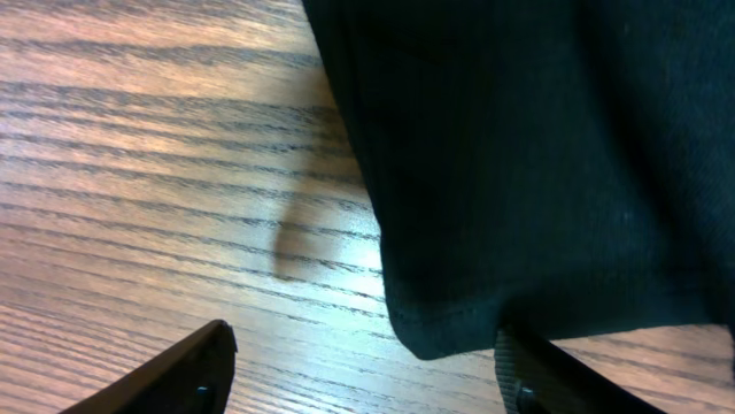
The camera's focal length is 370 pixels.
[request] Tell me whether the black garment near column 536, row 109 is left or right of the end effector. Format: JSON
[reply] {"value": "right"}
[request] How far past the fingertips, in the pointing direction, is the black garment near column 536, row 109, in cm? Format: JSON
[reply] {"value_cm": 1.3}
